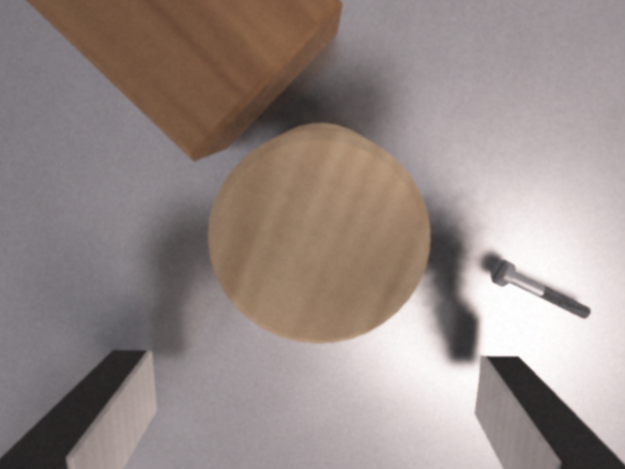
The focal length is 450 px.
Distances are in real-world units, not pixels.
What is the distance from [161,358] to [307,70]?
0.07 metres

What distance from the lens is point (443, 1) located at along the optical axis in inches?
3.21

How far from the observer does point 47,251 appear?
0.10m

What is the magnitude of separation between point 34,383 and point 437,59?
11.1cm

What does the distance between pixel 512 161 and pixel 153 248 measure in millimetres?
75

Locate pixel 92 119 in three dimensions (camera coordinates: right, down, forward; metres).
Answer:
(-0.042, -0.022, 0.089)

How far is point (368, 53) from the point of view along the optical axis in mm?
84

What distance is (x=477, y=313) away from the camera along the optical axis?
9.7cm

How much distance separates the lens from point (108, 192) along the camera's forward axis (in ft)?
0.30

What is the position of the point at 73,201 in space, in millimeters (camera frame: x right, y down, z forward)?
(-48, -7, 93)

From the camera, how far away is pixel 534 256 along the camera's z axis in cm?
9.4

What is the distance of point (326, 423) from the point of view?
0.10 m

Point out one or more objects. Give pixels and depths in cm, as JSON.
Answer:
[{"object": "bolt", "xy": [535, 288], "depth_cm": 9.1}, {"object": "cylinder", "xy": [319, 235], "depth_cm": 5.6}]

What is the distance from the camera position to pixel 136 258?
0.10 meters

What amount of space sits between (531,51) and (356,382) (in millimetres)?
77
